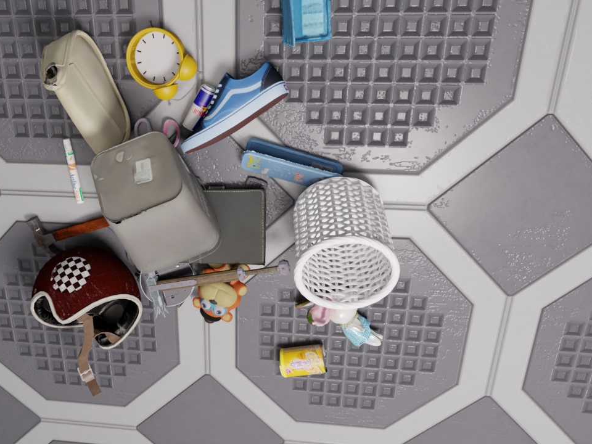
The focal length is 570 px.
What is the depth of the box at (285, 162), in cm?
114.5
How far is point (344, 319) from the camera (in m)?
1.193
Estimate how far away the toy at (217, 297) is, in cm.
126.7
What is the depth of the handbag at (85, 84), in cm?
110.0
